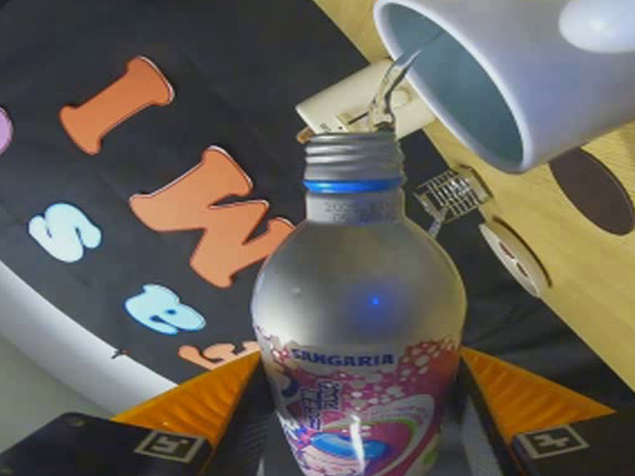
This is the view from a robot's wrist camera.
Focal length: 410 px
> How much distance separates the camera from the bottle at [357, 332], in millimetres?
96
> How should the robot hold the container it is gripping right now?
Keep it upright and steady with a gentle grip, since its mouth is open and liquid is being poured.
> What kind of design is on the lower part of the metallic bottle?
It has a pink and white design with bubble-like dots and swirling shapes.
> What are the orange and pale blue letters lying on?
The letters are lying on a black surface.
